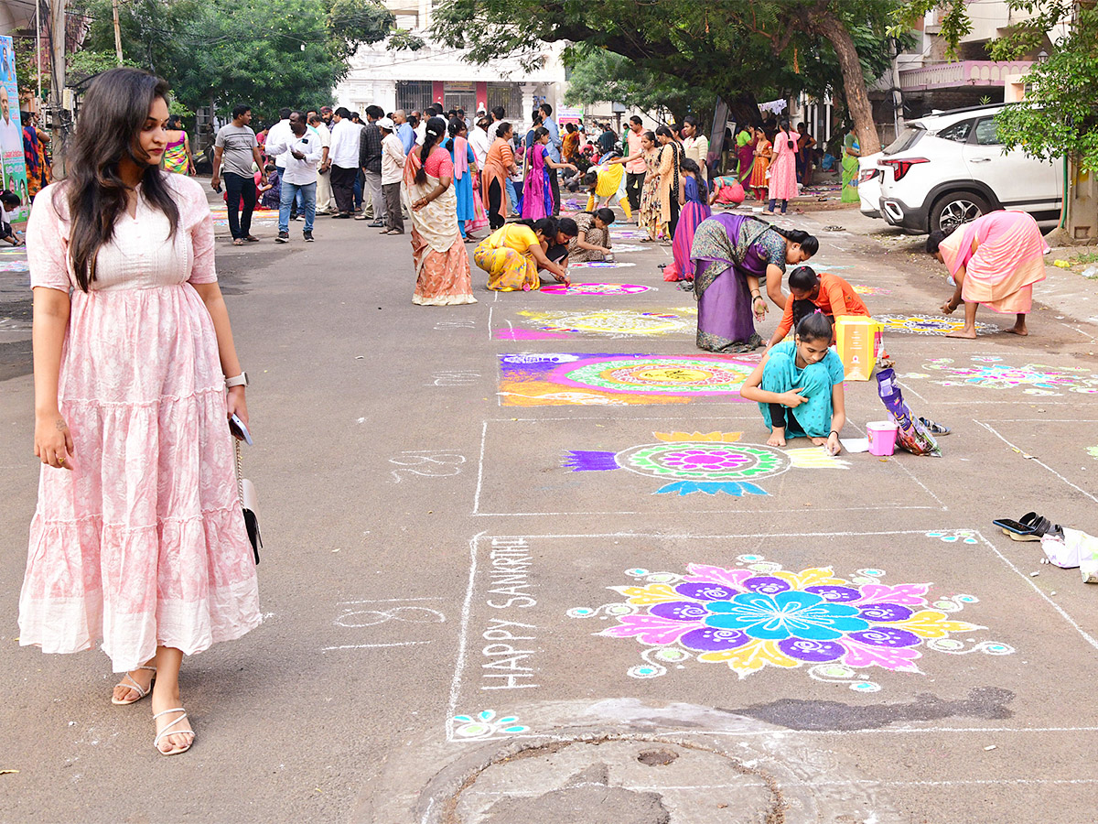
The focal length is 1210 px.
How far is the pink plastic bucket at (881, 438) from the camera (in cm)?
583.6
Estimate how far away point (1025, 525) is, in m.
4.633
